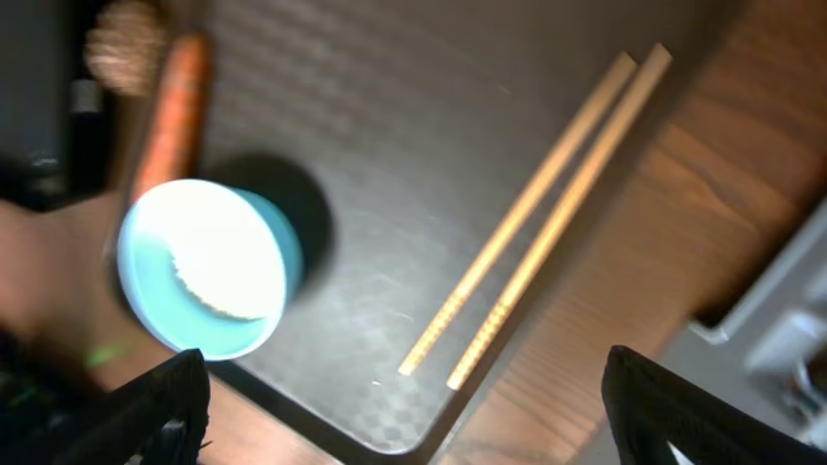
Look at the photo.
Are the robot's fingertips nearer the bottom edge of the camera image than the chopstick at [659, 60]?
yes
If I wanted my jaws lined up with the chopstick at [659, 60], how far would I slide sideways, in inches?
5.3 inches to the right
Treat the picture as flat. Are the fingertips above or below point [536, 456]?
above
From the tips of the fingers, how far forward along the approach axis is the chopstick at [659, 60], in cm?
around 17.4 centimetres
